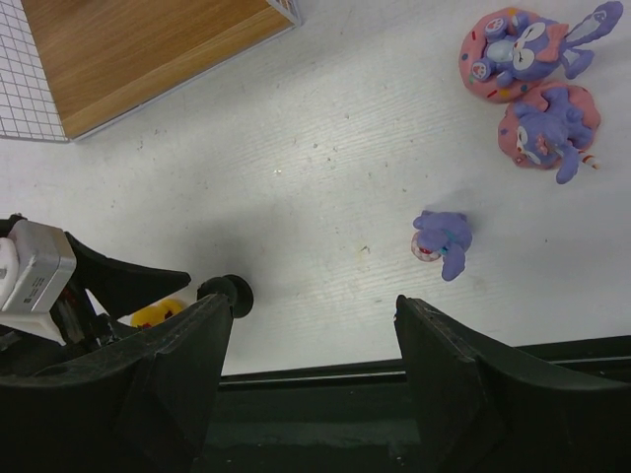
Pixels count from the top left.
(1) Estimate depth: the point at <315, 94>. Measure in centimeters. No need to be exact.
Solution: ~34cm
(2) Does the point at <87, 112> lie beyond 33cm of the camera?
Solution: yes
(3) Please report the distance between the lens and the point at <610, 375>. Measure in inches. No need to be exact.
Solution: ~11in
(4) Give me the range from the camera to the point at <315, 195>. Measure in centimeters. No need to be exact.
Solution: ~36cm
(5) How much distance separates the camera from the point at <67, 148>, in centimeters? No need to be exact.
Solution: ~45cm
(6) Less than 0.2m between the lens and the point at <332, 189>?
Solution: no
